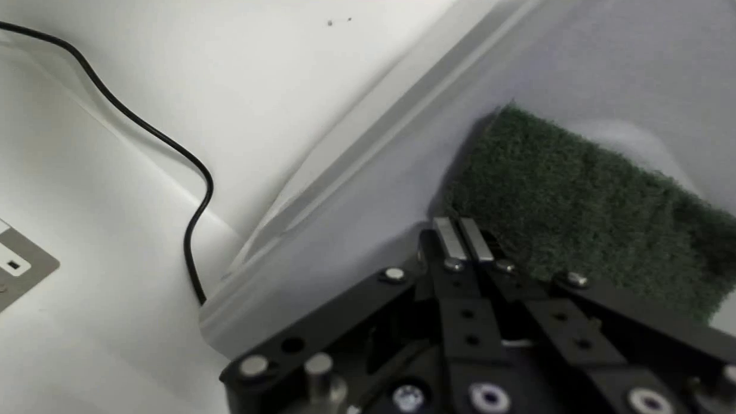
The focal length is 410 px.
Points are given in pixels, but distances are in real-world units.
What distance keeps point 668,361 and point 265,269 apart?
159 mm

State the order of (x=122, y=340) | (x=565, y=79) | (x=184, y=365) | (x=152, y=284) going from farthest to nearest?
(x=152, y=284) → (x=184, y=365) → (x=122, y=340) → (x=565, y=79)

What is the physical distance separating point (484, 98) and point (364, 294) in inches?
3.29

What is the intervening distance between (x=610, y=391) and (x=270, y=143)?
405 mm

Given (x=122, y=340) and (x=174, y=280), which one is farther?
(x=174, y=280)

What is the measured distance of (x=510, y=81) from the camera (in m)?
0.143

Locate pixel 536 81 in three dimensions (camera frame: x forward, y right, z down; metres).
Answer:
(0.141, 0.058, -0.043)

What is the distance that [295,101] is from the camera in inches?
16.20

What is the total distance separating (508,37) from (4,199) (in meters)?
0.391

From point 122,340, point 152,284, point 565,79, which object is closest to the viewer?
point 565,79

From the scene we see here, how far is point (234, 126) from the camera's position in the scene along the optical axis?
1.412 feet

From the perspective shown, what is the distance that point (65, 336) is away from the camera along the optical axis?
11.85 inches

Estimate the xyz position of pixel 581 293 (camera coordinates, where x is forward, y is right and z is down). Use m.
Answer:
(0.116, 0.060, 0.024)

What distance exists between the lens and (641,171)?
15.2 cm

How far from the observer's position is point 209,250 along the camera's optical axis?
45.4 cm

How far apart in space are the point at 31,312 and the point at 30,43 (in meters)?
0.281

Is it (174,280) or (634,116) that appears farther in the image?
(174,280)

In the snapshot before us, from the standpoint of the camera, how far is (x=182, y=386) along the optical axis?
34.3 cm

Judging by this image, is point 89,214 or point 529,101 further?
point 89,214

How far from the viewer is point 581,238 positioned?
162mm

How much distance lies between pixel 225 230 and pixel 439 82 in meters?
0.388

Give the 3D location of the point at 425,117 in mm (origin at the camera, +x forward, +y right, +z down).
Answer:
(157, 22, -34)

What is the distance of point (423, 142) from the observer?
0.518ft
